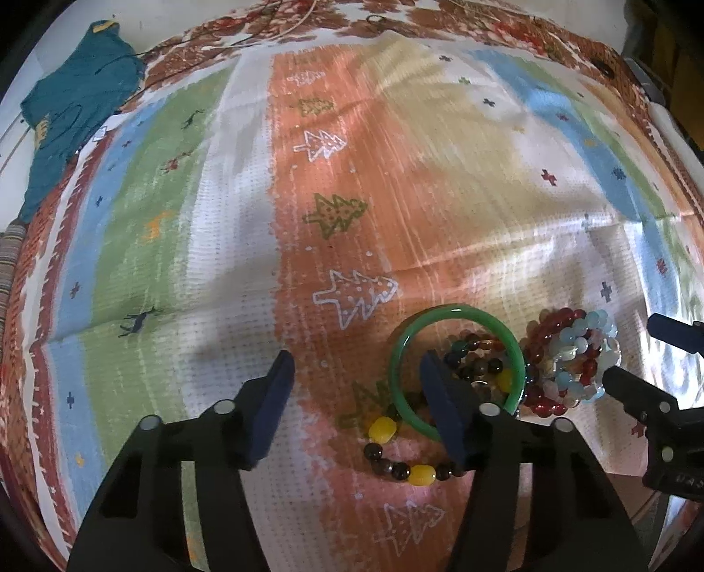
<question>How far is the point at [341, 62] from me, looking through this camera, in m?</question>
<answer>The depth is 0.252 m.</answer>
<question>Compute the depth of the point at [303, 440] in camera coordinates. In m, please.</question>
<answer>That's 0.118 m.</answer>
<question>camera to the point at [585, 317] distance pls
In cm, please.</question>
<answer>Depth: 12.8 cm.</answer>
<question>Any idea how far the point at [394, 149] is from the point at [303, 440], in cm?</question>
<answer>That's roughly 20.5 cm.</answer>
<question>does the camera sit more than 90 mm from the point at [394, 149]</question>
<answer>Yes</answer>
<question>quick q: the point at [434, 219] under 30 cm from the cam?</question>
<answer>Yes</answer>
